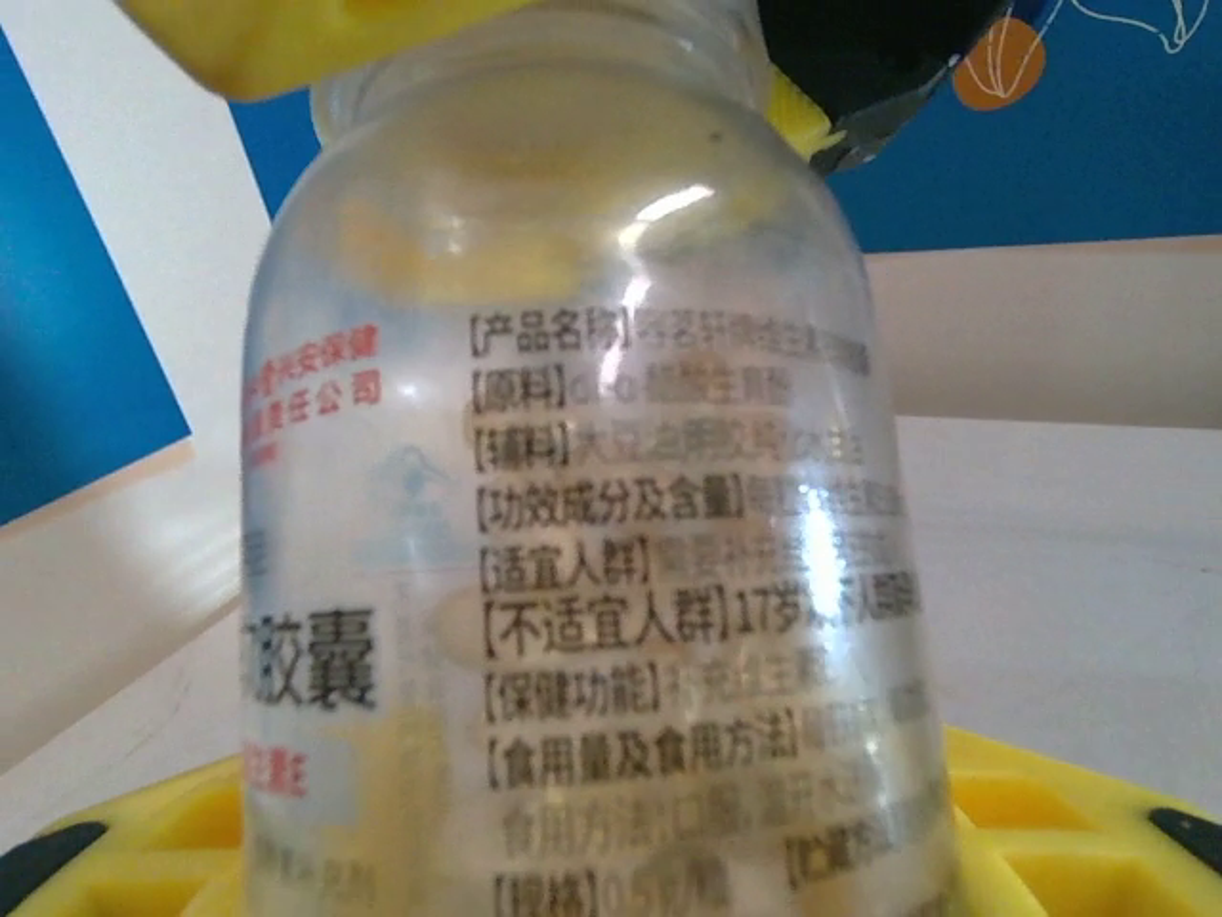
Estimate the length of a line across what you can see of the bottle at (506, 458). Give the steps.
Real span ≈ 5.2 cm
Opposite edges: (245, 458), (896, 458)
Span in pixels = 896 - 245 = 651 px
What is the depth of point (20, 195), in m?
0.44
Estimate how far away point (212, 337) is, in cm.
55.0
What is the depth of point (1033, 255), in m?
0.59
